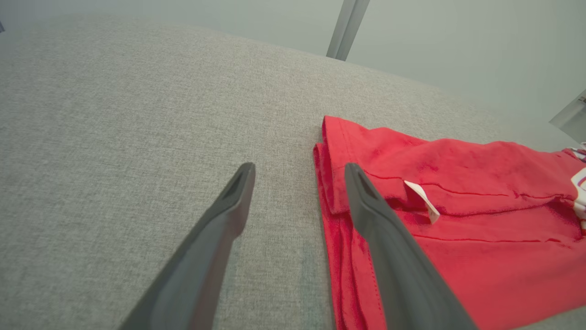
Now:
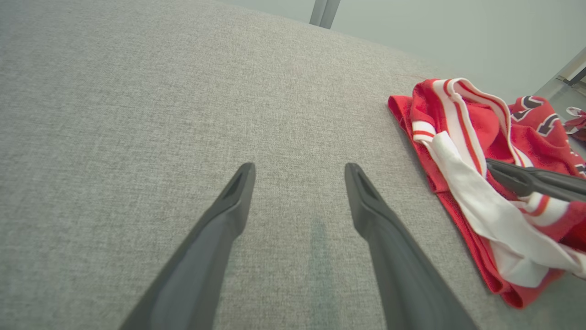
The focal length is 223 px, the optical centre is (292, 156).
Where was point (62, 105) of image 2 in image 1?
[126, 147]
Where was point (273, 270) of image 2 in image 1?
[311, 305]
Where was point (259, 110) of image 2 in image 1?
[293, 150]
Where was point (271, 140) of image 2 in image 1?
[305, 180]
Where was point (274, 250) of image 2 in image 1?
[311, 287]
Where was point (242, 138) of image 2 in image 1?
[280, 178]
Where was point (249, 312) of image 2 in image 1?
out of view
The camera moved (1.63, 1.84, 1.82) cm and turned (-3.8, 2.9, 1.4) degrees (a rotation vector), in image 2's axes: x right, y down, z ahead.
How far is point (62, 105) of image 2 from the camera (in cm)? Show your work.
Match in image 1: (126, 147)
Lens distortion: too large to triangulate
Depth by eye ≈ 13.3 cm
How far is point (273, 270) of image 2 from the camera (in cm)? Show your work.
Match in image 1: (311, 305)
Lens distortion: small
Corrected for the turn = (311, 305) rotated by (3.8, -2.9, -1.4) degrees = (302, 284)
Parallax in x = 302 - 273 = 29 px
Pixels from centre = 302 - 292 = 10 px
Depth = (focal length · move right - pixels from centre · move ahead) / parallax = (223 · 1.63 - 10 · 1.82) / 29 = (363.49 - 18.2) / 29 = 345.29 / 29 = 11.9 cm
